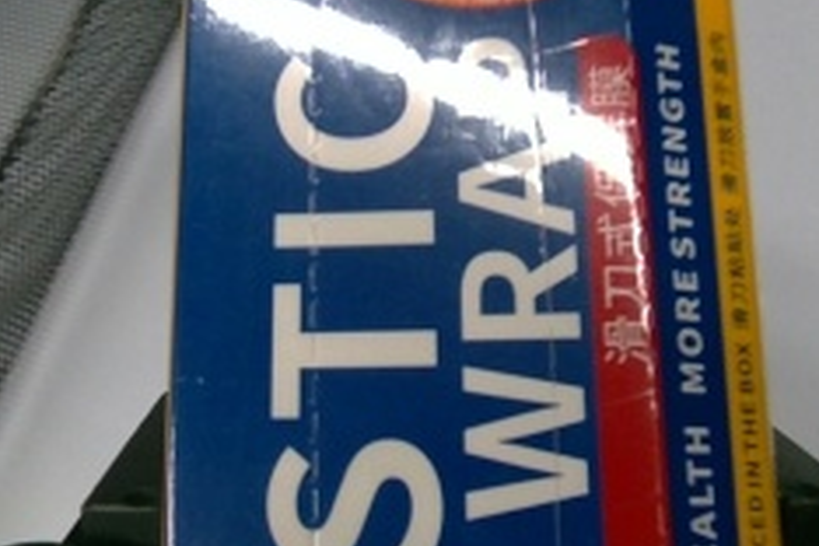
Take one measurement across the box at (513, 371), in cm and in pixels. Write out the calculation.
Real size ≈ 5.6 cm
Opposite edges: (173, 371), (761, 371)
Size in the image = 761 - 173 = 588 px
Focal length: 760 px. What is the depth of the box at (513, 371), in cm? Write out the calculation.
Depth = focal length * real size / size in the image = 760 * 5.6 / 588 = 7.2 cm
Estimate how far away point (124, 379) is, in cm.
26.3
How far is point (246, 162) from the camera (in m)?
0.08
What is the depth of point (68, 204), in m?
0.27
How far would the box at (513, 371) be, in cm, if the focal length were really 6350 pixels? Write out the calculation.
Depth = focal length * real size / size in the image = 6350 * 5.6 / 588 = 60.5 cm
